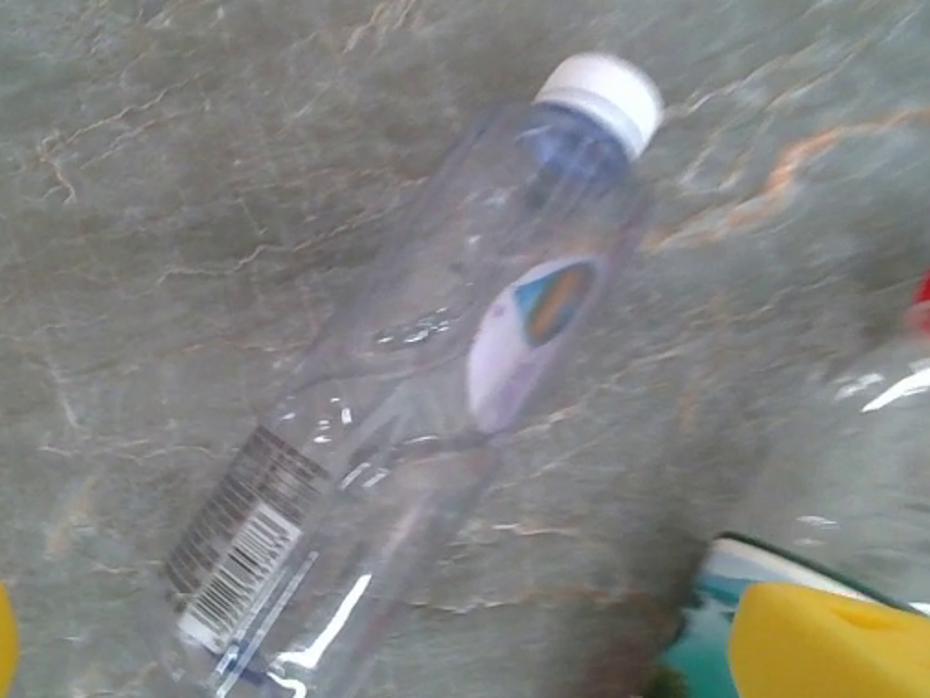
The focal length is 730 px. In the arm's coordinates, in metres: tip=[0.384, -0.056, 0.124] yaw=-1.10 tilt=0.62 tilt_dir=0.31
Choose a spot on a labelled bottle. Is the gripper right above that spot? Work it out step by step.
Labelled bottle: pixel (331, 515)
Spot straight below the gripper: (341, 555)
Offset right in the picture ≈ -0.003 m
Offset up in the picture ≈ 0.008 m
Picture right, in the arm's axes = (cos(yaw), sin(yaw)) = (cos(-1.10), sin(-1.10)) = (0.454, -0.891)
Picture up, in the arm's axes = (-sin(yaw), cos(yaw)) = (0.891, 0.454)
Move = offset right · picture right + offset up · picture up = -0.003 · (0.454, -0.891) + 0.008 · (0.891, 0.454) = (0.006, 0.006) m
Target = tip + move = (0.384, -0.056) + (0.006, 0.006) = (0.390, -0.050) m
Length of the move = √(0.006² + 0.006²) = 0.008 m
Lined up (within 0.02 m)? 0.008 < 0.02, so yes
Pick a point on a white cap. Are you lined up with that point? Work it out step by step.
White cap: pixel (601, 87)
Spot straight below the gripper: (341, 555)
Offset right in the picture ≈ 0.066 m
Offset up in the picture ≈ 0.111 m
Picture right, in the arm's axes = (cos(yaw), sin(yaw)) = (cos(-1.10), sin(-1.10)) = (0.454, -0.891)
Picture up, in the arm's axes = (-sin(yaw), cos(yaw)) = (0.891, 0.454)
Move = offset right · picture right + offset up · picture up = 0.066 · (0.454, -0.891) + 0.111 · (0.891, 0.454) = (0.129, -0.008) m
Target = tip + move = (0.384, -0.056) + (0.129, -0.008) = (0.513, -0.064) m
Length of the move = √(0.129² + (-0.008)²) = 0.129 m
Lined up (within 0.02 m)? 0.129 ≥ 0.02, so no
